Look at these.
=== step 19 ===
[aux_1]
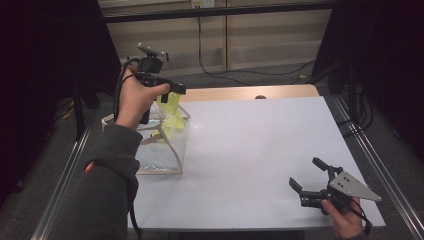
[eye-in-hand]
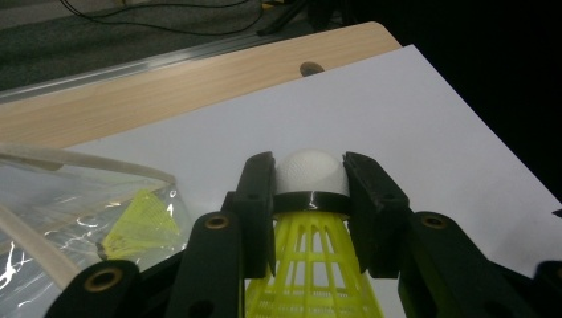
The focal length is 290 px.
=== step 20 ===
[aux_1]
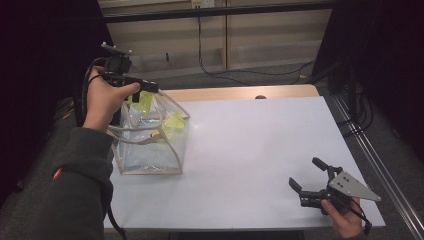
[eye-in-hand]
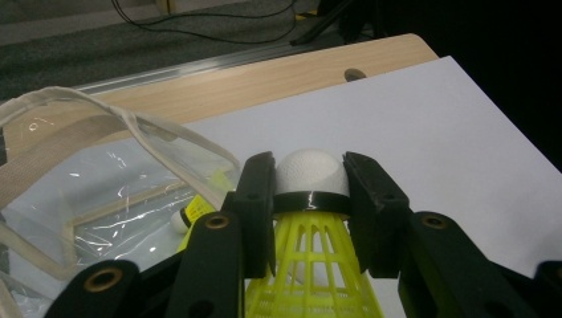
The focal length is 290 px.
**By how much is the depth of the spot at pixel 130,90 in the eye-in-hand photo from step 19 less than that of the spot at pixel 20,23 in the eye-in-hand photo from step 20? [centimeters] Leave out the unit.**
81.7

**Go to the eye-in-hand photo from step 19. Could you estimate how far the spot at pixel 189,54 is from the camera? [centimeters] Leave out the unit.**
130.6

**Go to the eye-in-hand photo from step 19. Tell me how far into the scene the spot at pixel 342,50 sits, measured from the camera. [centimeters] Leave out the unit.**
56.8

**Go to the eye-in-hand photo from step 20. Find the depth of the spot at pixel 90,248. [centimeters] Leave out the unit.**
30.3

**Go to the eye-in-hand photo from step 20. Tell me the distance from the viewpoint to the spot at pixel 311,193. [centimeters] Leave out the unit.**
8.9

